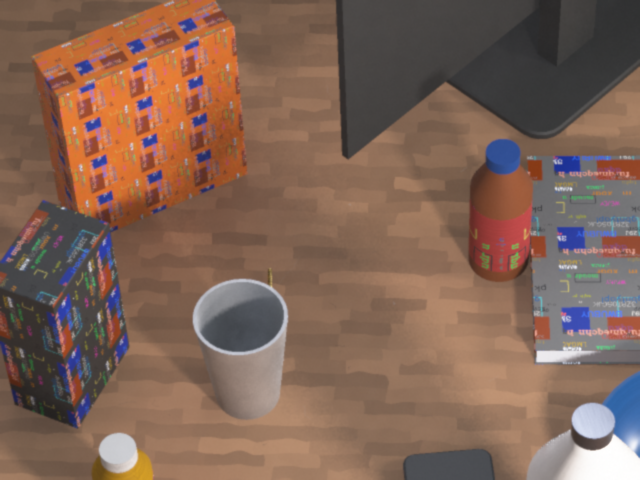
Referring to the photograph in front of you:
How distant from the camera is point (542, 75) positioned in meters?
2.242

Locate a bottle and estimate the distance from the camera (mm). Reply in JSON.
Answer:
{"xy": [500, 214], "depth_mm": 2022}

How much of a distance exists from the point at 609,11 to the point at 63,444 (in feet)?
2.338

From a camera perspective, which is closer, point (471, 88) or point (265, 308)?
point (265, 308)

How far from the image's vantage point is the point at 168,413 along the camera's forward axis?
2019 millimetres

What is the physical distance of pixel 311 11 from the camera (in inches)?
91.36

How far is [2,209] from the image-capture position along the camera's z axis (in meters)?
2.171

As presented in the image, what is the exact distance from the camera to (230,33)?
2036mm

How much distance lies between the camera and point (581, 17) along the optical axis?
2.229 metres

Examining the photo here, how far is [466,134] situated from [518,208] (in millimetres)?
205

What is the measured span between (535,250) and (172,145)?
1.127ft

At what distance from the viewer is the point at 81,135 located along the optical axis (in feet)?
6.672

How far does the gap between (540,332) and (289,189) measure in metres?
0.293

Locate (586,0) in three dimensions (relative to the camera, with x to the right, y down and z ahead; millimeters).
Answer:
(256, -230, 2217)

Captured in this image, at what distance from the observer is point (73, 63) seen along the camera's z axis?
2009 mm

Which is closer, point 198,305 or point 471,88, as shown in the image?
point 198,305

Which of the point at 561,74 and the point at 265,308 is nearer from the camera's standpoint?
the point at 265,308

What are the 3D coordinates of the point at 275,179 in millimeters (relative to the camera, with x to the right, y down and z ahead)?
(-42, -57, 2183)
